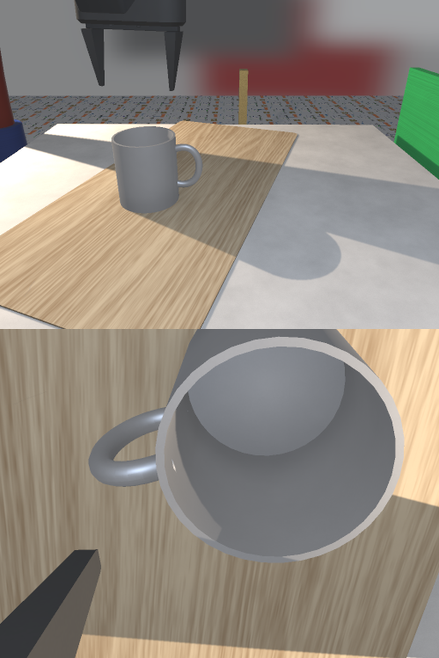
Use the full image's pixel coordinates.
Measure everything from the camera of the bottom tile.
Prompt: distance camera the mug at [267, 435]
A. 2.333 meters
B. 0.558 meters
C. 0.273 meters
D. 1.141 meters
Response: C. 0.273 meters

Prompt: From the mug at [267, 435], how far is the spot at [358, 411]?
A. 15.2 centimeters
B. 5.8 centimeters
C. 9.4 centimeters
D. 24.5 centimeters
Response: B. 5.8 centimeters

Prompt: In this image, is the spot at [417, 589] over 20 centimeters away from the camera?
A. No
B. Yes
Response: B. Yes

